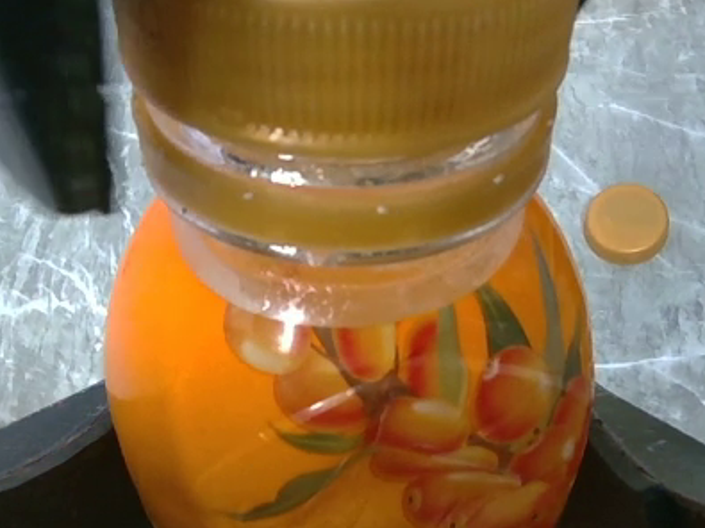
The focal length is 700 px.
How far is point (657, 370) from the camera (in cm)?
32.1
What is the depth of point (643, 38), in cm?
39.3
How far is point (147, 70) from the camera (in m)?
0.052
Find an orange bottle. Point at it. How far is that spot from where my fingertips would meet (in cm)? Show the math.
Where the fingertips would meet: at (366, 351), depth ≈ 14.9 cm
Orange bottle: at (350, 379), depth ≈ 6.5 cm
Ahead = object depth - fingertip depth = 6.5 - 14.9 = -8.4 cm
Right of the fingertips ≈ 0.2 cm
Down from the fingertips ≈ -0.7 cm
Distance = sqrt(ahead^2 + right^2 + down^2) = sqrt((-8.4)^2 + 0.2^2 + (-0.7)^2) = 8.4 cm
